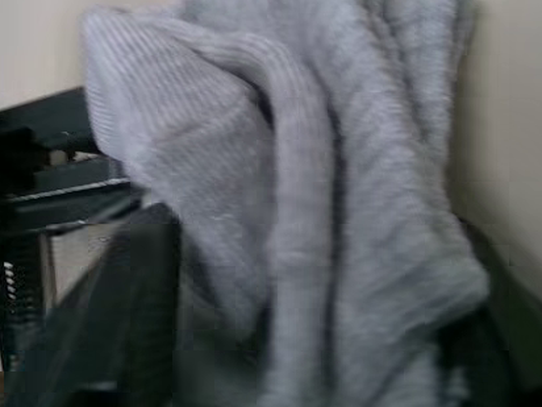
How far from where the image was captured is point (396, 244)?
65 millimetres

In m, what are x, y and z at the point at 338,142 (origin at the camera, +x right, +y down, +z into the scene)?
(0.010, -0.009, 0.074)

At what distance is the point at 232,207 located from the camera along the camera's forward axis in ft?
0.262

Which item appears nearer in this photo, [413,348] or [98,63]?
[413,348]

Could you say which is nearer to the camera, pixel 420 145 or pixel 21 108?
pixel 420 145

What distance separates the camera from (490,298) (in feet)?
0.208

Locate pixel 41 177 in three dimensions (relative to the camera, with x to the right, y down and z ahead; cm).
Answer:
(-6.0, -0.7, 13.4)

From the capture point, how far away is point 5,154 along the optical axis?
143mm

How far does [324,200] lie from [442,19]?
0.034 m

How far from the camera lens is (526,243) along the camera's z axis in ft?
0.269

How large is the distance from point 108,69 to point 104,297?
4.6 cm

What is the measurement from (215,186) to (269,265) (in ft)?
0.049

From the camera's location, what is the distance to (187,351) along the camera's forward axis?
0.082m

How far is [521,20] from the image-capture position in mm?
80

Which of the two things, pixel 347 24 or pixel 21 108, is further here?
pixel 21 108

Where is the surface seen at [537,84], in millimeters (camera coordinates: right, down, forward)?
(41, -18, 79)

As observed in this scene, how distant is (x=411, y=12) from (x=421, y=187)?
0.031 meters

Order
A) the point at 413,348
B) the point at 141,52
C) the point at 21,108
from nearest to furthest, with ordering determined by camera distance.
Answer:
1. the point at 413,348
2. the point at 141,52
3. the point at 21,108

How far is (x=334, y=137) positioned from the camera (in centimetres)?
7.5

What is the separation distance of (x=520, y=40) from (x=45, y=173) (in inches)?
4.47

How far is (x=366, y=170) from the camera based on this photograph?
0.069m

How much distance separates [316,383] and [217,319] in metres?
0.019

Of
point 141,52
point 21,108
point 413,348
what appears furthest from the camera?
point 21,108
